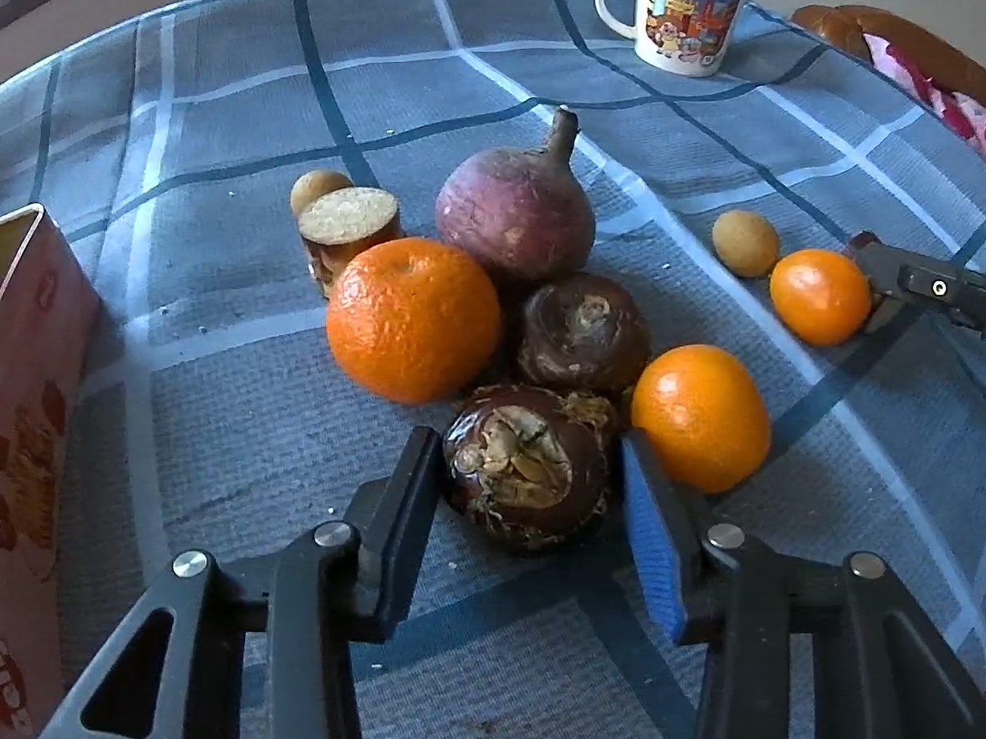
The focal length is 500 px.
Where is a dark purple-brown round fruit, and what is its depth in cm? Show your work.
Pixel: (525, 453)
Endpoints: (445, 460), (608, 480)
Span in the image = √((608 - 445)² + (480 - 460)²) = 164 px
Real span ≈ 3.6 cm
Depth = focal length · real span / span in the image = 500 · 3.6 / 164 = 11.0 cm
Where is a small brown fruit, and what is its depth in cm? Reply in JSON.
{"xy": [744, 239], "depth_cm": 17.9}
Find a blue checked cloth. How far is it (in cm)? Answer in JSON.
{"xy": [164, 137], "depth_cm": 21.3}
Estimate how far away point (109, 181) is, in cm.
19.6
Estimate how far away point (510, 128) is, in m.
0.24
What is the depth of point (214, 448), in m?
0.12
